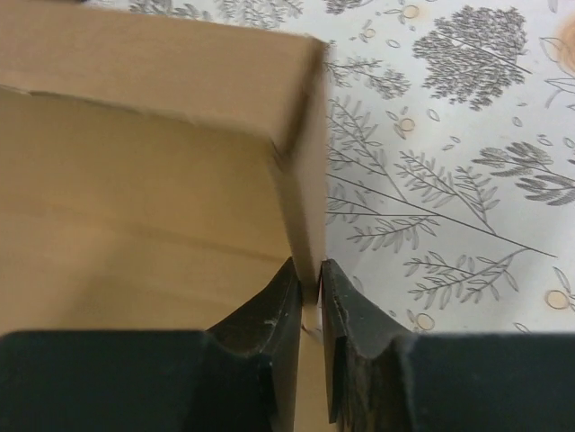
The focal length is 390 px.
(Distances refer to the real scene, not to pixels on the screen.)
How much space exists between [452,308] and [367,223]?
5.6cm

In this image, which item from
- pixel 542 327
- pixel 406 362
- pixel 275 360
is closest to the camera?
pixel 406 362

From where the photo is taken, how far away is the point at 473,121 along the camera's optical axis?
0.620 feet

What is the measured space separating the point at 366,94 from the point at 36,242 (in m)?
0.201

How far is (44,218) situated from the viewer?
8.93 inches

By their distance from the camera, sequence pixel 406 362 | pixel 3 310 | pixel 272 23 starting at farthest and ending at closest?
1. pixel 272 23
2. pixel 3 310
3. pixel 406 362

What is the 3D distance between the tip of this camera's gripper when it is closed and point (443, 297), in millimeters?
67

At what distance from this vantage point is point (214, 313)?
199 mm

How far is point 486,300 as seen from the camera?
0.165 metres

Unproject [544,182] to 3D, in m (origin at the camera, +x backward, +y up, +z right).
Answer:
(-0.171, 0.016, 0.118)

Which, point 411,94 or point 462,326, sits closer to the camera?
point 462,326

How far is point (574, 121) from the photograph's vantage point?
17.4 cm

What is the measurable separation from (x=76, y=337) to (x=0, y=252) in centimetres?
23.6

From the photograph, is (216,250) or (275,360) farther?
(216,250)

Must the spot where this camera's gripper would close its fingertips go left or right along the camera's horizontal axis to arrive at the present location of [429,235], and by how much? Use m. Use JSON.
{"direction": "right", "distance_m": 0.058}

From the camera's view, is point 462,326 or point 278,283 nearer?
point 278,283

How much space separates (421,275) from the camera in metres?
0.177

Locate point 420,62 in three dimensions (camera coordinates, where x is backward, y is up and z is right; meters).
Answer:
(-0.208, 0.084, 0.072)

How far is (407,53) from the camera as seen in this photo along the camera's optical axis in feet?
0.695

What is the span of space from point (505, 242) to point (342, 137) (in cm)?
9.6

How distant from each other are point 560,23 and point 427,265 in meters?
0.143

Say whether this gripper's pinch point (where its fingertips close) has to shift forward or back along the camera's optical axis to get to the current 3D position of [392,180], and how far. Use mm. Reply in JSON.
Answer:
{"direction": "forward", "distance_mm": 45}

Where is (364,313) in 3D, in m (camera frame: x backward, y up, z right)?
(-0.090, -0.023, 0.018)

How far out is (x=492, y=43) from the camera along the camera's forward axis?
0.648 ft

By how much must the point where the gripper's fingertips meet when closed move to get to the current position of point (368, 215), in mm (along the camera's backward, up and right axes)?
(-44, 20, 32)

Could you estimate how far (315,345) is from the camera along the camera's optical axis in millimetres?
187

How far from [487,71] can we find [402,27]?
0.055m
